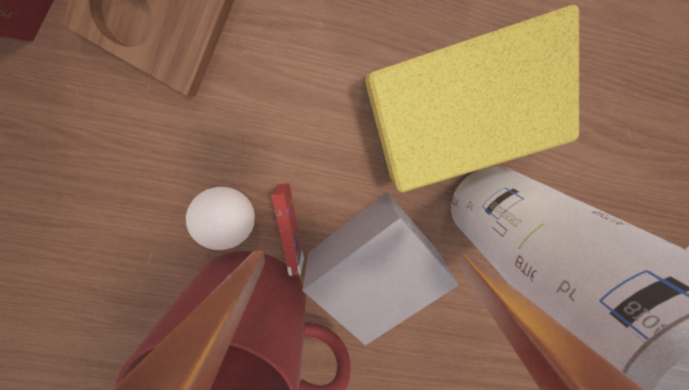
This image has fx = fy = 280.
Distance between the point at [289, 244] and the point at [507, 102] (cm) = 15
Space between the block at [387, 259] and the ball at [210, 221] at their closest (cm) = 5
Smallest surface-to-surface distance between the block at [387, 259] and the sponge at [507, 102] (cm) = 1
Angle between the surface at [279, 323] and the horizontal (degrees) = 89
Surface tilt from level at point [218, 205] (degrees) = 50
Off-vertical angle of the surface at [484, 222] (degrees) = 0
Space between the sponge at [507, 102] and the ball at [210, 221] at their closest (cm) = 9
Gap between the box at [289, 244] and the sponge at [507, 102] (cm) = 7
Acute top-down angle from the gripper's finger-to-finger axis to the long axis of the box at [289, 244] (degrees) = 82
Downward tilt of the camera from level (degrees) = 69
